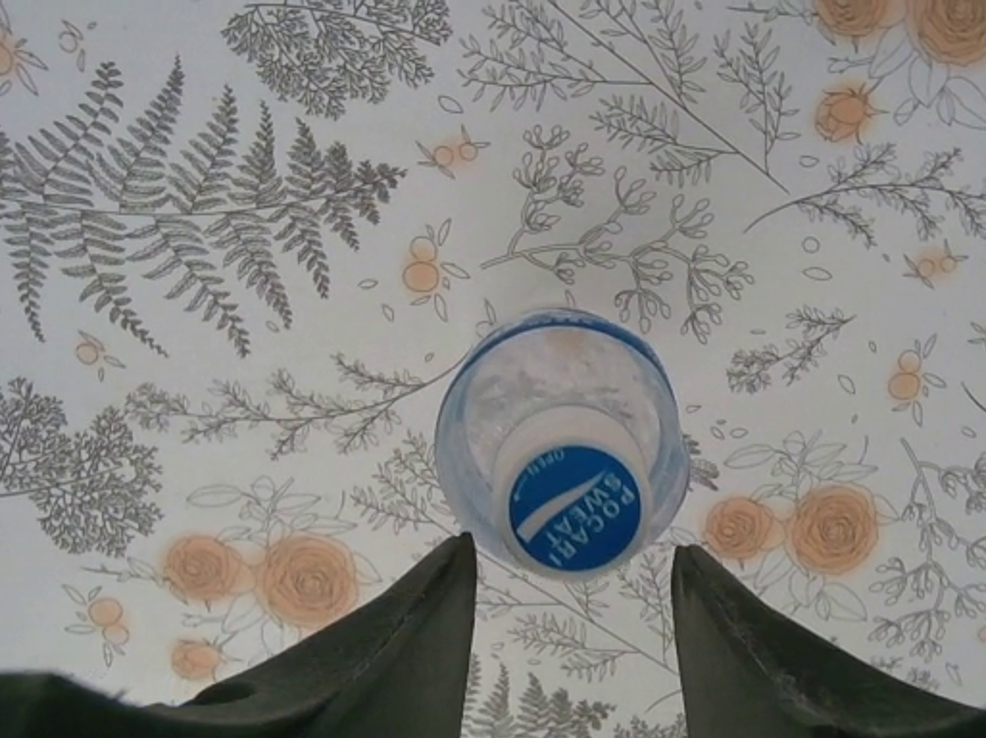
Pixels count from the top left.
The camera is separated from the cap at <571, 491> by 138 millimetres.
